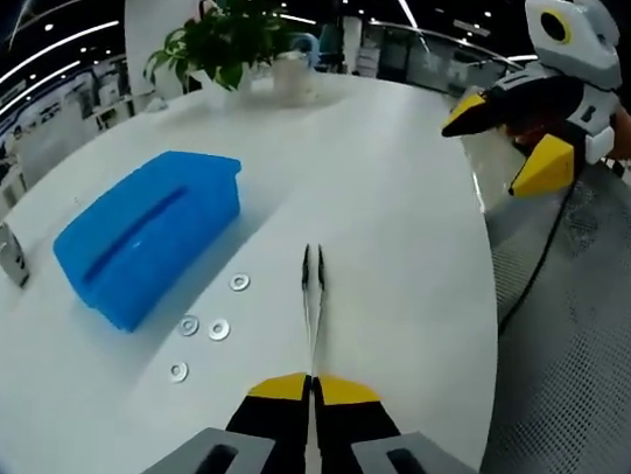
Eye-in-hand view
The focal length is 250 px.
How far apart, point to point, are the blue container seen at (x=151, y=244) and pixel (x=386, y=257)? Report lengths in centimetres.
18.1
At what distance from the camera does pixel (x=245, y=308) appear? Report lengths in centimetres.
16.2
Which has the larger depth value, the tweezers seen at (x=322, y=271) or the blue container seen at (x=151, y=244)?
tweezers
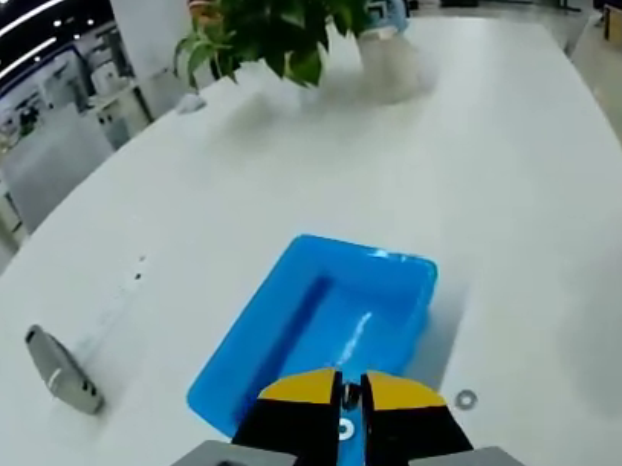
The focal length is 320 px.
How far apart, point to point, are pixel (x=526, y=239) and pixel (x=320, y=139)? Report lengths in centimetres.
34.6
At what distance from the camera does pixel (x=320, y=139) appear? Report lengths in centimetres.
50.2
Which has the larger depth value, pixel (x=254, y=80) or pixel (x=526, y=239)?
pixel (x=254, y=80)
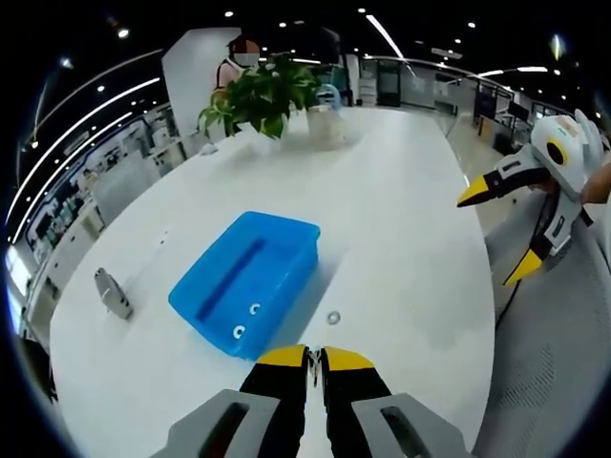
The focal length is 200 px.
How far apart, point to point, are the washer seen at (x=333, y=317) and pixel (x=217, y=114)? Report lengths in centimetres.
59.1
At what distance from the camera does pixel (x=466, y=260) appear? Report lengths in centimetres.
23.4
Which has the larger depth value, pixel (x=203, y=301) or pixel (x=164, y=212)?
pixel (x=164, y=212)
